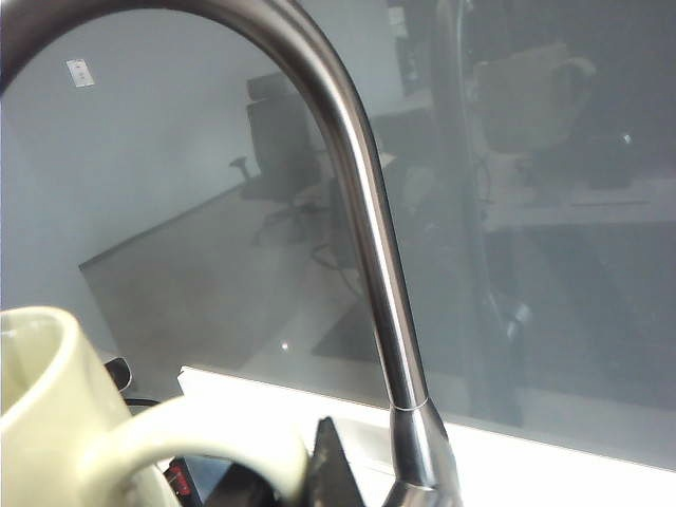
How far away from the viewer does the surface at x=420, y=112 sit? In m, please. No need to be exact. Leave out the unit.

0.28

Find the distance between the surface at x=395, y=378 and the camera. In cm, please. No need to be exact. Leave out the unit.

29

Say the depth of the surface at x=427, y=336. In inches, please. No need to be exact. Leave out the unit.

14

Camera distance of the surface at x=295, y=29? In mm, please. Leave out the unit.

201

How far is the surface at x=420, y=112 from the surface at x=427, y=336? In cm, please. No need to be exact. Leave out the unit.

16

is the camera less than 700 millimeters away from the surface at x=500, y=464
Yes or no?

Yes

